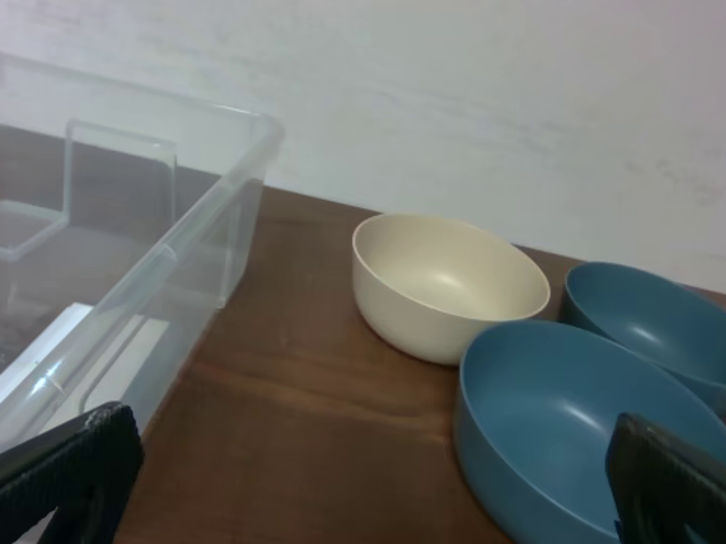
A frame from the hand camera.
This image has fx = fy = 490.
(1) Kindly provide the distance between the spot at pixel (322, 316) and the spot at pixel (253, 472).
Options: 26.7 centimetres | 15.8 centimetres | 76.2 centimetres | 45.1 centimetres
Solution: 15.8 centimetres
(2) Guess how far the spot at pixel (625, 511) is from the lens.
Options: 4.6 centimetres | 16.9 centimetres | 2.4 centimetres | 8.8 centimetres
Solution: 8.8 centimetres
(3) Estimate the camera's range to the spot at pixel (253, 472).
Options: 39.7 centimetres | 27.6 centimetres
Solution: 27.6 centimetres
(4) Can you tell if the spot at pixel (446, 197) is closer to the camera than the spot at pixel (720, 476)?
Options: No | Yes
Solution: No
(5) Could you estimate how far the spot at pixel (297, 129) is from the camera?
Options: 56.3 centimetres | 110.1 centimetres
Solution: 56.3 centimetres
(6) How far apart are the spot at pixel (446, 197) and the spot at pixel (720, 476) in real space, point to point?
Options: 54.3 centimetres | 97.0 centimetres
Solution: 54.3 centimetres
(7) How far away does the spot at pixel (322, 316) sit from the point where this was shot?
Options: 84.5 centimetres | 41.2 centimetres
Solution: 41.2 centimetres
